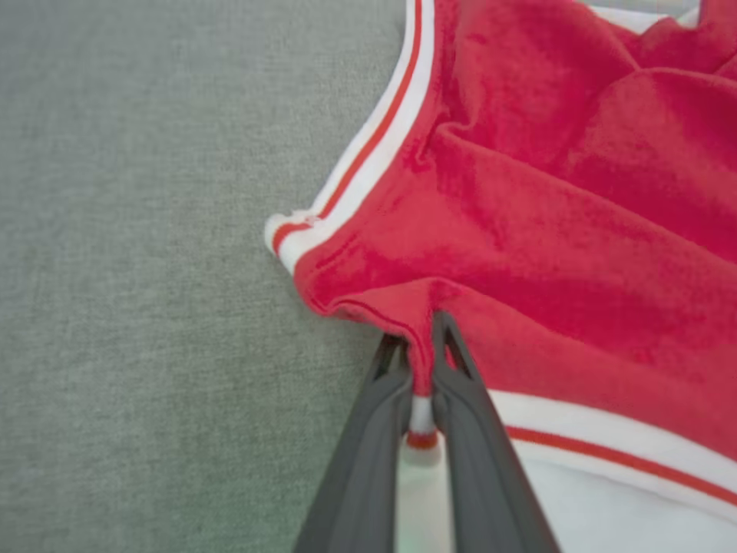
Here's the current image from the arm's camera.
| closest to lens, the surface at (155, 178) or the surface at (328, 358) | The surface at (328, 358). |
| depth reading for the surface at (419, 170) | 146 mm. |
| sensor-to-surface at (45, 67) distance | 166 mm. |
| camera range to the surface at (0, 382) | 109 mm. |
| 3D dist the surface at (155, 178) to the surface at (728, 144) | 219 mm. |
